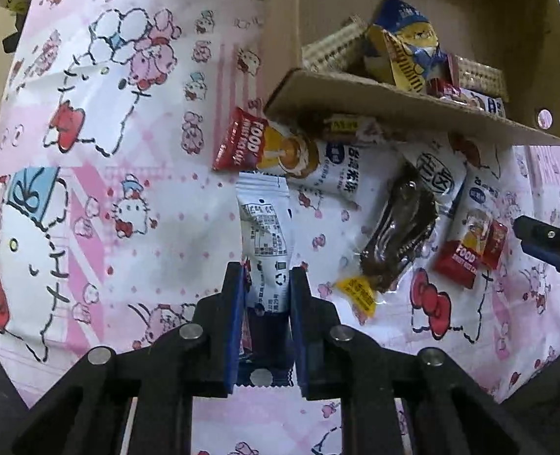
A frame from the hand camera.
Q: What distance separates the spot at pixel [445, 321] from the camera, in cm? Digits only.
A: 20.7
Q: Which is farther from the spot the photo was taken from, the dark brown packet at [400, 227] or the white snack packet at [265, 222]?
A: dark brown packet
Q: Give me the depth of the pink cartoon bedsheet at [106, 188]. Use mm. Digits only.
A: 168
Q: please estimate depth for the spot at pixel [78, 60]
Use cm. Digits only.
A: 17.1
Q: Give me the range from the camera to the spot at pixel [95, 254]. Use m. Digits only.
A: 0.165
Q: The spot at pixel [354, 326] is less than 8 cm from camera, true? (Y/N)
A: N
